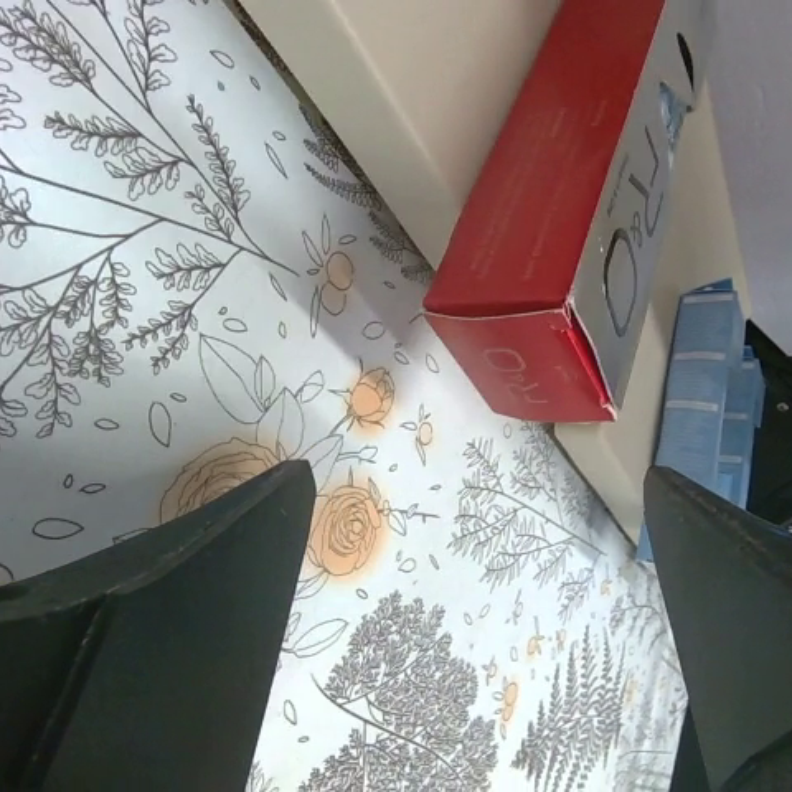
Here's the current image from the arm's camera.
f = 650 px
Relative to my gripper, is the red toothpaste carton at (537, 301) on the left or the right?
Right, I think.
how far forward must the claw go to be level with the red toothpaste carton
It's 2.7 cm.
